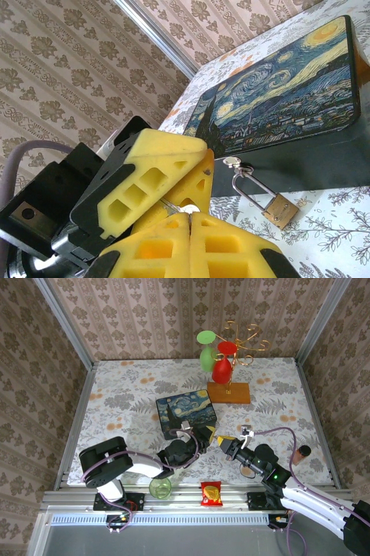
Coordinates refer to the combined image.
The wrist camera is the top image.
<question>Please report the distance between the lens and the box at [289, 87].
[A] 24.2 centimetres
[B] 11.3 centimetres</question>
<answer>A</answer>
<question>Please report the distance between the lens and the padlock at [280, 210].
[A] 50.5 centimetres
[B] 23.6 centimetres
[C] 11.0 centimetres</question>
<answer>B</answer>
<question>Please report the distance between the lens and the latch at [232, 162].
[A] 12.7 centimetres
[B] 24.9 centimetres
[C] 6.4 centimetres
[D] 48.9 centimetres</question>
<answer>B</answer>
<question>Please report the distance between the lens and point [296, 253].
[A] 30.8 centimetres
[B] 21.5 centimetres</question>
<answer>B</answer>
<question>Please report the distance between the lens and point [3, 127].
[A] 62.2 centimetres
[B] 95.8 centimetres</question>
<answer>A</answer>
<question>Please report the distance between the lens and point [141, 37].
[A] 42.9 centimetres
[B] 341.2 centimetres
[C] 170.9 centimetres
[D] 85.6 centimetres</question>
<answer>D</answer>
